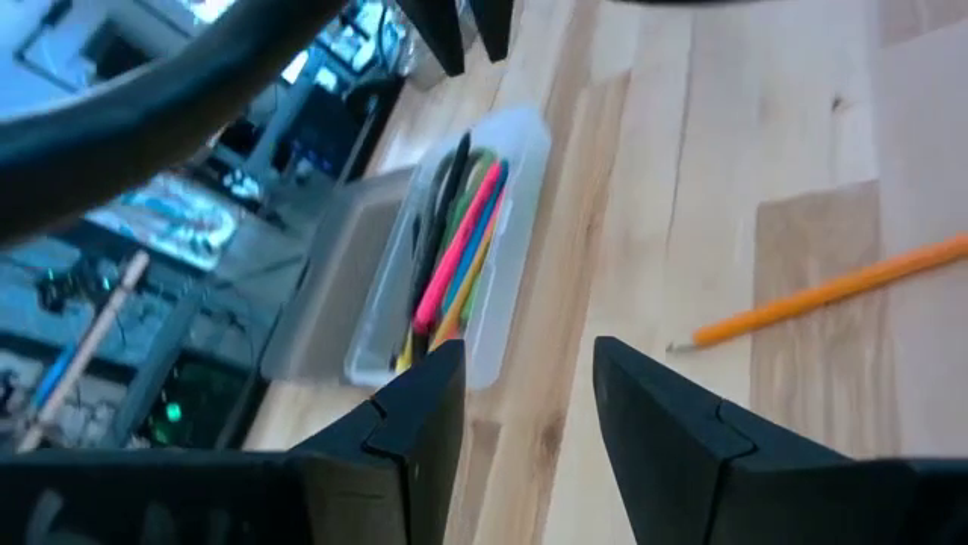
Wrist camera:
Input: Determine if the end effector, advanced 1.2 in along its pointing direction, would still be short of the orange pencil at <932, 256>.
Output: yes
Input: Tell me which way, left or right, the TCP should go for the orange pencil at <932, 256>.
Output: right
